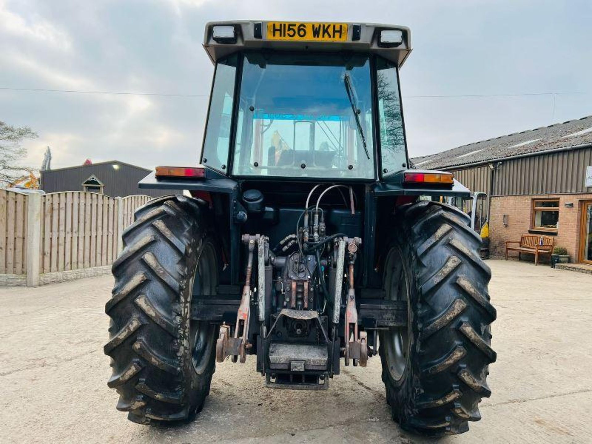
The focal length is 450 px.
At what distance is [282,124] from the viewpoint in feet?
10.5

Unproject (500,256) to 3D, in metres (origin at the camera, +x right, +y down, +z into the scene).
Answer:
(8.27, 1.41, 18.06)

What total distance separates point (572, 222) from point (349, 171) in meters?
14.9

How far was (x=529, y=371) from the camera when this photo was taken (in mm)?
4352

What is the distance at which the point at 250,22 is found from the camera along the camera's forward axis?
9.80 ft

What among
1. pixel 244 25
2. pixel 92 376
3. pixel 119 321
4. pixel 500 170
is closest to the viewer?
pixel 119 321

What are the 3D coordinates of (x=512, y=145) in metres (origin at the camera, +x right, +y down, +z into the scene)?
(10.36, -3.65, 21.39)

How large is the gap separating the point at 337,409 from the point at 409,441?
613 millimetres

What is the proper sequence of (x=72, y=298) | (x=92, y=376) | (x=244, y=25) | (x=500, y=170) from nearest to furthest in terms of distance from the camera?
(x=244, y=25)
(x=92, y=376)
(x=72, y=298)
(x=500, y=170)

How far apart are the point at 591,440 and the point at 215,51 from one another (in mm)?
3711

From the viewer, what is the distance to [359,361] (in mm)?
2521

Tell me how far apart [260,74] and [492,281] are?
944cm

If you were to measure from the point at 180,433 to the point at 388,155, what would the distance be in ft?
7.61

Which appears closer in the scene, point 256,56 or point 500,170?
point 256,56

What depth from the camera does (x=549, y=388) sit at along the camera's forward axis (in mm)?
3938

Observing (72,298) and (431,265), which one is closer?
(431,265)

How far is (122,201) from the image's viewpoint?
1059 cm

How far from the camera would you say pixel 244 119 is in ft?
10.5

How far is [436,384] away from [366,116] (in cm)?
180

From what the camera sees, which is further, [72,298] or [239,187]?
[72,298]

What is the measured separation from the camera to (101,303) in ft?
22.8

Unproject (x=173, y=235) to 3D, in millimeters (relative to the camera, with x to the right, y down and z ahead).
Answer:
(-725, 78, 2652)

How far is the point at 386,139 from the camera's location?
10.5 feet
